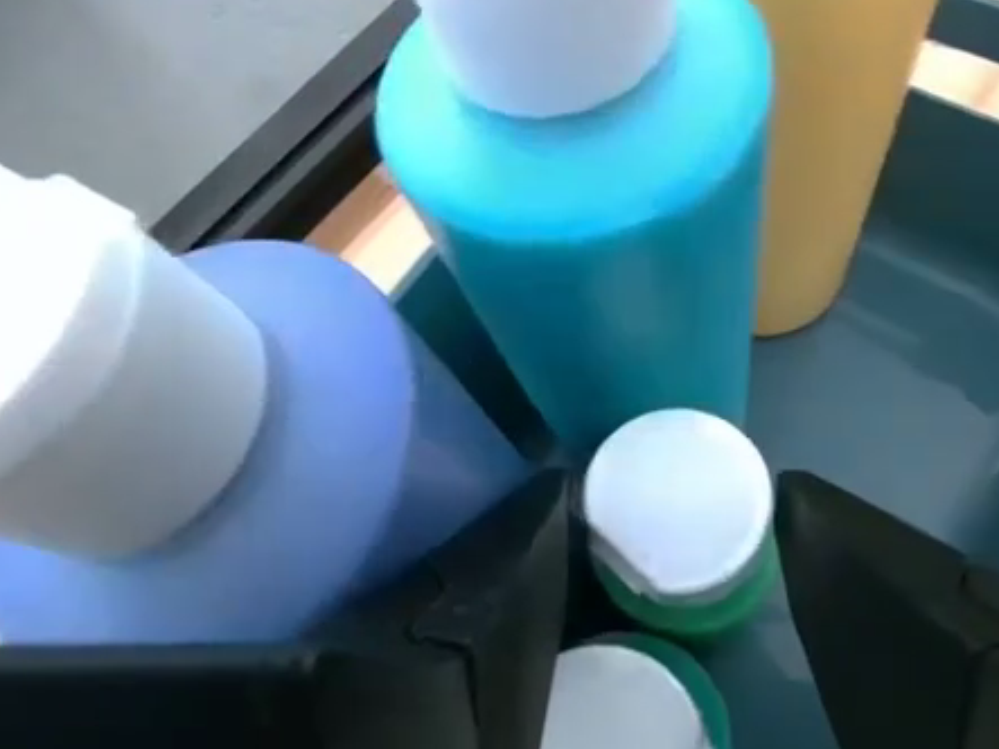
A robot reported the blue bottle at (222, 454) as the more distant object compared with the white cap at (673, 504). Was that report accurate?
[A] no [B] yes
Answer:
A
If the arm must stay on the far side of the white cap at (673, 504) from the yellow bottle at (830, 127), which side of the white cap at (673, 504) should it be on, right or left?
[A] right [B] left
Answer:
B
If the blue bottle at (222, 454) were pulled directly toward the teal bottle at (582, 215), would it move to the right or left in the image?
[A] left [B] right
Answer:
B
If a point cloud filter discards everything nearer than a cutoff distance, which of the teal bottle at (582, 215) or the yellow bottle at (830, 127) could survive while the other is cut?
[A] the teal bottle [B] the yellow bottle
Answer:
B
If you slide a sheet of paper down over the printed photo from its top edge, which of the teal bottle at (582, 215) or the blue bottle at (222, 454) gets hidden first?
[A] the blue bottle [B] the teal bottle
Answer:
B
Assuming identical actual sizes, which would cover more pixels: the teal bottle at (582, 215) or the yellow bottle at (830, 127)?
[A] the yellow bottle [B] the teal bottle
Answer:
B
